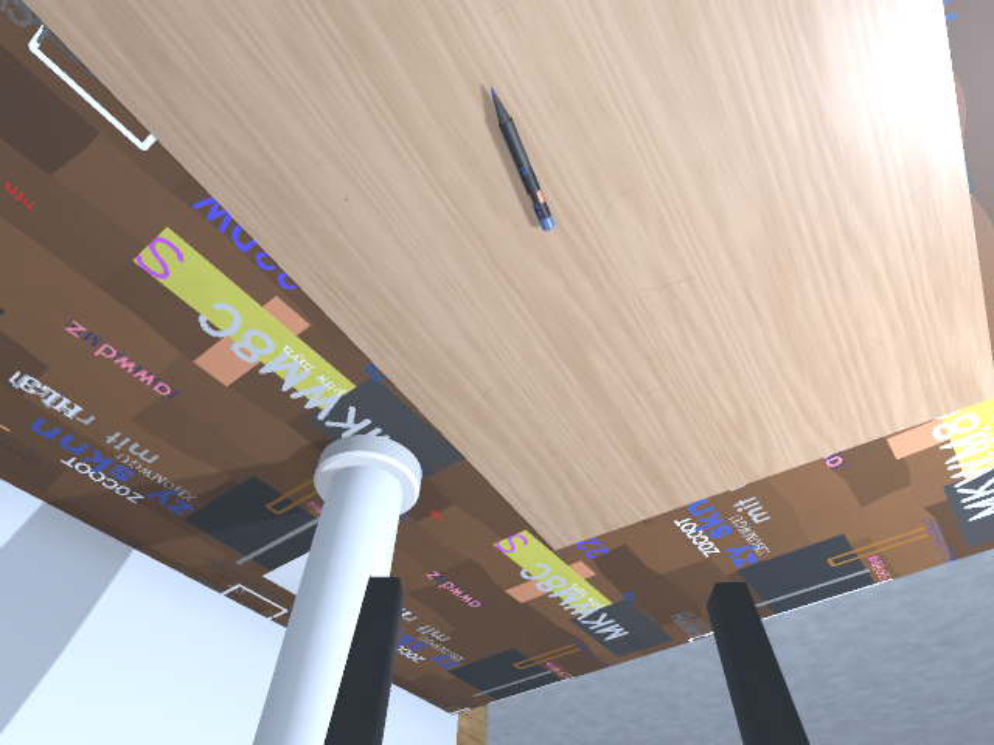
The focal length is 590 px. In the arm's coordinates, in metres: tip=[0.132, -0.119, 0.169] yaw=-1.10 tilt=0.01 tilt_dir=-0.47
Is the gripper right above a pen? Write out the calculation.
Pen: pixel (522, 165)
Going straight down, the gripper lands at: (525, 164)
Offset right in the picture ≈ -0.002 m
Offset up in the picture ≈ 0.000 m
Picture right, in the arm's axes = (cos(yaw), sin(yaw)) = (cos(-1.10), sin(-1.10)) = (0.454, -0.891)
Picture up, in the arm's axes = (-sin(yaw), cos(yaw)) = (0.891, 0.454)
Move = offset right * picture right + offset up * picture up = -0.002 * (0.454, -0.891) + 0.000 * (0.891, 0.454) = (-0.001, 0.002) m
New position = tip + move = (0.132, -0.119) + (-0.001, 0.002) = (0.131, -0.117) m
Distance to move = sqrt((-0.001)^2 + 0.002^2) = 0.002 m
Lined up (within 0.02 m)? 0.002 < 0.02, so yes
